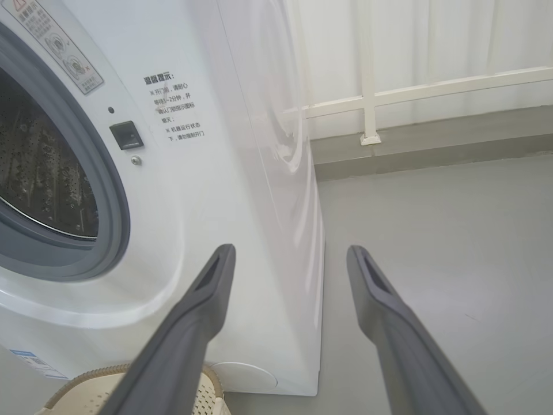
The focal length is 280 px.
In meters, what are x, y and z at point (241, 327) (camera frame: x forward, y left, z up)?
(0.342, 0.042, -0.145)

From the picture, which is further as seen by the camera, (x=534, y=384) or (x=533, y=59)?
(x=533, y=59)

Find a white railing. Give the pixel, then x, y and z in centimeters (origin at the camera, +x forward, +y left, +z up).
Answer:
(461, 80), at (87.3, -58.6, 40.0)

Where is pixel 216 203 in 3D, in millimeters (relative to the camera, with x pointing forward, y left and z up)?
(241, 50, 3)

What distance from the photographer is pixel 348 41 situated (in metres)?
0.90

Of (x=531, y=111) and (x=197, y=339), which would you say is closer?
(x=197, y=339)

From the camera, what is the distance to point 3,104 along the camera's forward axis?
0.43m

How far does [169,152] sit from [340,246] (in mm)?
587

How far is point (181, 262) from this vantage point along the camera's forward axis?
0.963 feet

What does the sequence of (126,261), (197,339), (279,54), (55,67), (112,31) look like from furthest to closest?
(279,54) > (126,261) > (55,67) > (112,31) > (197,339)

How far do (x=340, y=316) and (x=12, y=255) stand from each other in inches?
21.21

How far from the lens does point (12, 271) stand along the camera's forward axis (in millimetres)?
375

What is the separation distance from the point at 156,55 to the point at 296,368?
38.4 cm

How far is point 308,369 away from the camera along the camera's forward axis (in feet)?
1.26

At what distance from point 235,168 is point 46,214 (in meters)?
0.41

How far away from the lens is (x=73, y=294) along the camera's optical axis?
15.54 inches

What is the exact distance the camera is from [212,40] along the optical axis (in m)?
0.19

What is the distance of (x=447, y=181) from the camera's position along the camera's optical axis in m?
0.86
